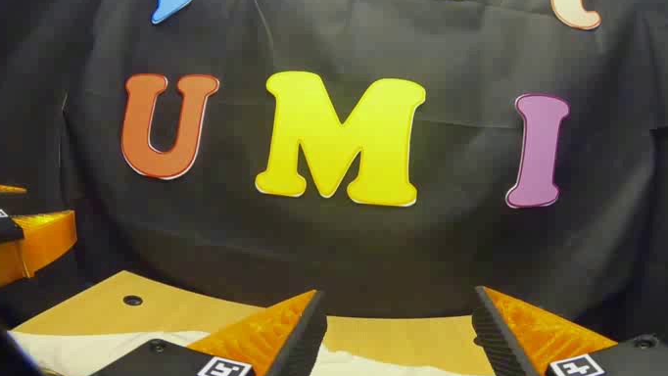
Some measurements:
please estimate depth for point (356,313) 0.760 metres
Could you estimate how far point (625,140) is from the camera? 0.592 metres
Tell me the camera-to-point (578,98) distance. 0.604 metres
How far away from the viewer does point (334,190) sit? 0.696 metres
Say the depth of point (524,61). 0.618 metres
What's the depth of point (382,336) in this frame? 0.658 metres
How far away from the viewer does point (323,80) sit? 0.675 metres
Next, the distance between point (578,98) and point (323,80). 0.665 metres
